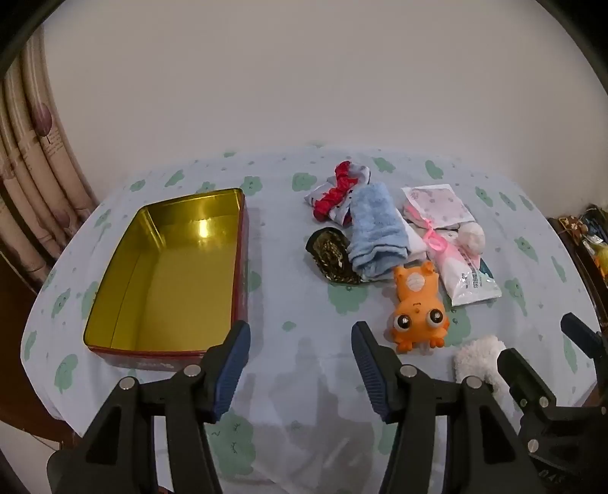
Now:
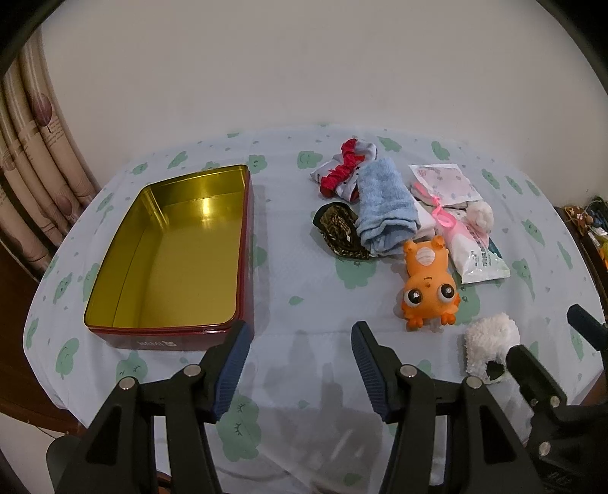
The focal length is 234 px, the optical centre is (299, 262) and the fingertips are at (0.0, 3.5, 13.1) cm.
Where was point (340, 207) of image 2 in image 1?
[333, 232]
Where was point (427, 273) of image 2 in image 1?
[416, 298]
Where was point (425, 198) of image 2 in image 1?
[417, 221]
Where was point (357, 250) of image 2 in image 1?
[348, 276]
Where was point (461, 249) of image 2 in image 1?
[452, 273]
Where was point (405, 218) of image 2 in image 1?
[395, 245]
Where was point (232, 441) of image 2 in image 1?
[227, 458]
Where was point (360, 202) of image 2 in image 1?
[353, 227]
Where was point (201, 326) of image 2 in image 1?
[197, 351]
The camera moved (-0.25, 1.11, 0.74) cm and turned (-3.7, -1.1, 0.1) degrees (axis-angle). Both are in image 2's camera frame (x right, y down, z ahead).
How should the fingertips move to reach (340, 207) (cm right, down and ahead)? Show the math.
In image 1: (333, 232)
Lens distortion: too large to triangulate
Depth by eye: about 26.2 cm
Right of the camera: about 4.7 cm
Down from the camera: about -6.4 cm
From the fingertips = (right, down, depth) - fingertips = (4.7, -6.4, 26.2) - (0.0, 3.5, 13.1) = (4.7, -9.9, 13.1) cm
Between the fingers? no
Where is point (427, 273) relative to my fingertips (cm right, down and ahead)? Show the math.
In image 1: (416, 298)
Lens distortion: too large to triangulate
Depth by eye: about 18.9 cm
Right of the camera: about 11.5 cm
Down from the camera: about 1.0 cm
From the fingertips = (right, down, depth) - fingertips = (11.5, 1.0, 18.9) - (0.0, 3.5, 13.1) = (11.5, -2.5, 5.8) cm
Between the fingers? no
